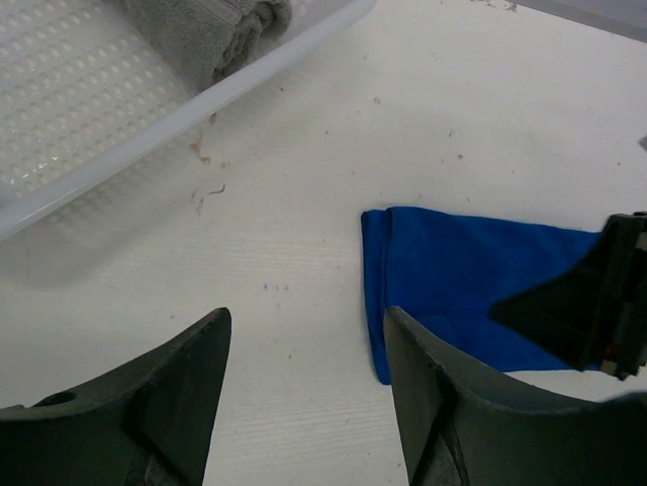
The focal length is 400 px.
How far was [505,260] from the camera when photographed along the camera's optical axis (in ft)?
1.362

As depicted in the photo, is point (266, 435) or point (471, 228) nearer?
point (266, 435)

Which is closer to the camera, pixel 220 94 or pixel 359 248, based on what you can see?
pixel 220 94

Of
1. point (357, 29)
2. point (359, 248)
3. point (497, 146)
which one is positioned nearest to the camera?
point (359, 248)

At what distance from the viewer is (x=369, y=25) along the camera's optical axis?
40.2cm

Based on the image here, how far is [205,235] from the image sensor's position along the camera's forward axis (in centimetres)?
32.7

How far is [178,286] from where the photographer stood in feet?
1.035

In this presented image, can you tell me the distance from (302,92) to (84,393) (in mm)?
343

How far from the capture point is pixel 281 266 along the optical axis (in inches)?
13.56

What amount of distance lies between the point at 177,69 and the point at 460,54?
0.302 m

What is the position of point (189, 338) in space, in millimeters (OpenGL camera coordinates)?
(-39, -25, -108)

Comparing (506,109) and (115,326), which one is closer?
(115,326)

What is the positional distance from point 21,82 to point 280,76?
0.659 ft

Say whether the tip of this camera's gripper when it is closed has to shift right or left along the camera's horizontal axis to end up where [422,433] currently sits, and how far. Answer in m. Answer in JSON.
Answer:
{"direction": "right", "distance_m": 0.030}

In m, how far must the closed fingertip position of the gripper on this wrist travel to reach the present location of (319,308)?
0.205

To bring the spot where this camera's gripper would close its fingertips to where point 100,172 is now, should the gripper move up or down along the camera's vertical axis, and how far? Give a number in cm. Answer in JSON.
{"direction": "up", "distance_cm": 6.5}

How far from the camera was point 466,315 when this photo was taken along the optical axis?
1.291 feet

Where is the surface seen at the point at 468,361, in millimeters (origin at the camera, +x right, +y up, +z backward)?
(32, -27, -92)

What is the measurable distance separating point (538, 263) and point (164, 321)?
37.9 cm

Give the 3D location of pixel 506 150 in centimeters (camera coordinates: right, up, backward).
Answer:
(20.0, 10.8, -44.3)

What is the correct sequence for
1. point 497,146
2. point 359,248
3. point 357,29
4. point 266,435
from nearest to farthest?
point 266,435 → point 359,248 → point 357,29 → point 497,146

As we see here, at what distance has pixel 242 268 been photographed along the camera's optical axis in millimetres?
334

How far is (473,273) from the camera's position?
0.401 m

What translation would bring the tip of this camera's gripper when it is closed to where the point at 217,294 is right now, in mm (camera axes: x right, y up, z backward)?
(-84, -15, -176)

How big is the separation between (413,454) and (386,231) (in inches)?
11.15

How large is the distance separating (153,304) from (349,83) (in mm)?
271

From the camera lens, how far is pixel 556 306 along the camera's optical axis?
0.270 metres
